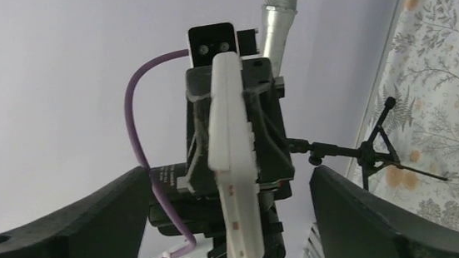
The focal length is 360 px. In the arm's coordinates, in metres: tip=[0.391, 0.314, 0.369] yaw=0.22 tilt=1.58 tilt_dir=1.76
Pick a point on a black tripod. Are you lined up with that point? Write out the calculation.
Black tripod: at (321, 150)
Spot straight below the gripper: right of the image
Error right in the image ≈ -0.277 m
Error up in the image ≈ 0.262 m
Image right, in the arm's axes = (cos(yaw), sin(yaw)) = (cos(0.22), sin(0.22)) = (0.976, 0.218)
Image up, in the arm's axes = (-sin(yaw), cos(yaw)) = (-0.218, 0.976)
Move = error right × image right + error up × image up = -0.277 × (0.976, 0.218) + 0.262 × (-0.218, 0.976) = (-0.327, 0.195) m
Goal = tip + move = (0.391, 0.314) + (-0.327, 0.195) = (0.064, 0.509) m
Distance to move = √((-0.327)² + 0.195²) = 0.381 m
Lined up (within 0.02 m)? 0.381 ≥ 0.02, so no
